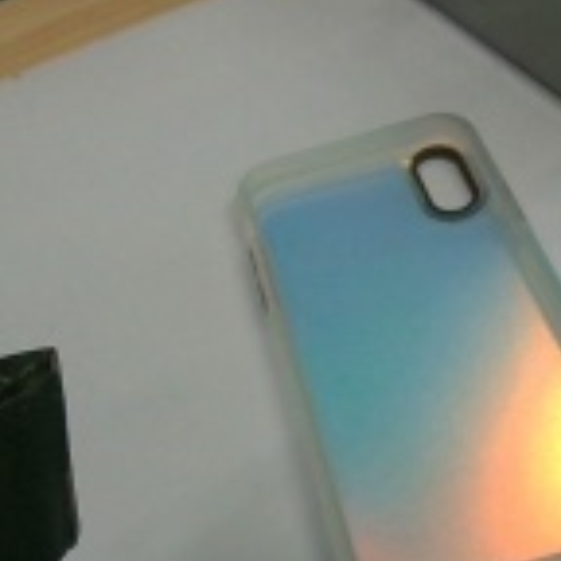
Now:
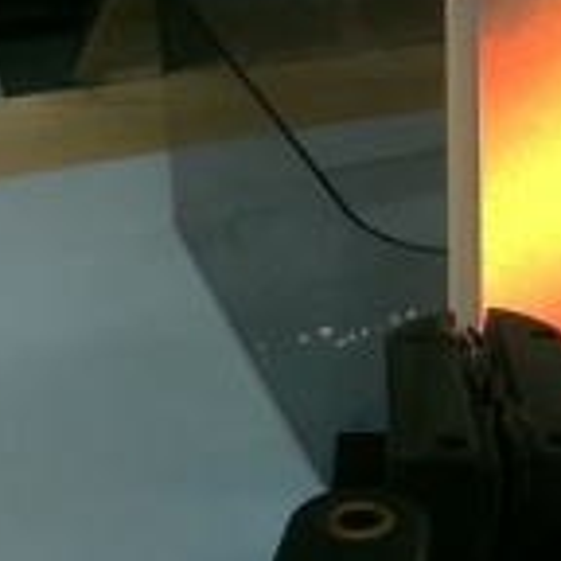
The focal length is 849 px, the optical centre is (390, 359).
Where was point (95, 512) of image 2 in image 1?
[449, 239]
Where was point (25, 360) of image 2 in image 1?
[321, 132]
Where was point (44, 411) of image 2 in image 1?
[360, 169]
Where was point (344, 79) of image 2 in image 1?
out of view
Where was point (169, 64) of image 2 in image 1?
out of view
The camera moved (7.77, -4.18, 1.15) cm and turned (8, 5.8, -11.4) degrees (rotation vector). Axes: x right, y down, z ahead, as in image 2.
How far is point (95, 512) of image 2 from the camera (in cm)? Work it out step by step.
Same point in image 1: (449, 239)
Lens distortion: small
With the camera's turn undone = (449, 239) rotated by (-8, -5.8, 11.4) degrees = (374, 363)
Parallax in x = 374 - 95 = 279 px
Pixels from centre = 374 - 390 = -16 px
Depth = (focal length × move right - pixels from centre × move ahead) / parallax = (849 × 7.77 - (-16) × 1.15) / 279 = (6596.73 - (-18.4)) / 279 = 6615.13 / 279 = 23.7 cm
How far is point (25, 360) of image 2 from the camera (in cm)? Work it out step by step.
Same point in image 1: (321, 132)
Lens distortion: small
With the camera's turn undone = (321, 132) rotated by (-8, -5.8, 11.4) degrees = (271, 235)
Parallax in x = 271 - 25 = 246 px
Pixels from centre = 271 - 390 = -119 px
Depth = (focal length × move right - pixels from centre × move ahead) / parallax = (849 × 7.77 - (-119) × 1.15) / 246 = (6596.73 - (-136.85)) / 246 = 6733.58 / 246 = 27.4 cm
